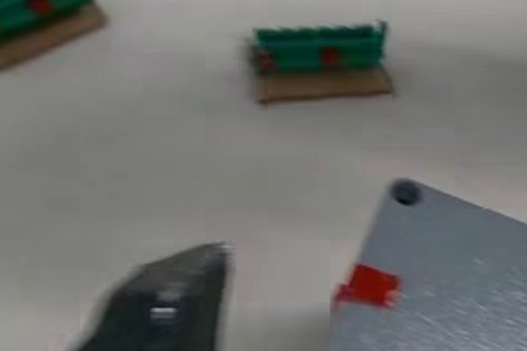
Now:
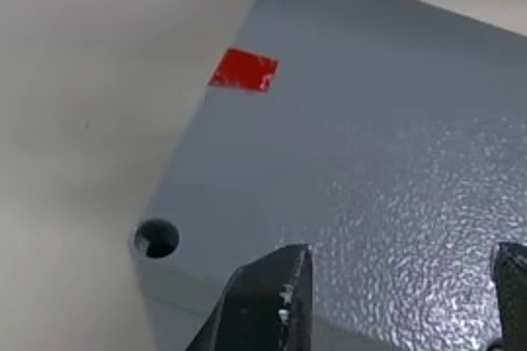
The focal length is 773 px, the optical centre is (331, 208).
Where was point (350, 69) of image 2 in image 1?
[463, 287]
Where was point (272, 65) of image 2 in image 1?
[394, 281]
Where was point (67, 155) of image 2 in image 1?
hidden
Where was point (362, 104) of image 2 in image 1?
[476, 322]
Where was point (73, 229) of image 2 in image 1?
out of view
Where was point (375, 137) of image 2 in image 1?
out of view
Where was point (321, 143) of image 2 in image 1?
out of view
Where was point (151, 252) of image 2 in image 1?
out of view
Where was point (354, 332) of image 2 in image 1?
out of view
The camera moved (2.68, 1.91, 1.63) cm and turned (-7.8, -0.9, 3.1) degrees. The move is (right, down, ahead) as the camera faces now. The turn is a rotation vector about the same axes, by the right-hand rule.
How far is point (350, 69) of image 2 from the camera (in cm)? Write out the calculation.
In image 1: (463, 287)
Lens distortion: small
Corrected for the turn = (463, 287) rotated by (7.8, 0.9, -3.1) degrees = (476, 174)
Shift in x = 476 - 350 = 126 px
Pixels from centre = 476 - 331 = 145 px
Depth = (focal length · move right - pixels from centre · move ahead) / shift = (773 · 2.68 - 145 · 1.63) / 126 = (2071.64 - 236.35) / 126 = 1835.29 / 126 = 14.6 cm
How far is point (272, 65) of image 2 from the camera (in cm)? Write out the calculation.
In image 1: (394, 281)
Lens distortion: small
Corrected for the turn = (394, 281) rotated by (7.8, 0.9, -3.1) degrees = (407, 172)
Shift in x = 407 - 272 = 135 px
Pixels from centre = 407 - 331 = 76 px
Depth = (focal length · move right - pixels from centre · move ahead) / shift = (773 · 2.68 - 76 · 1.63) / 135 = (2071.64 - 123.88) / 135 = 1947.76 / 135 = 14.4 cm
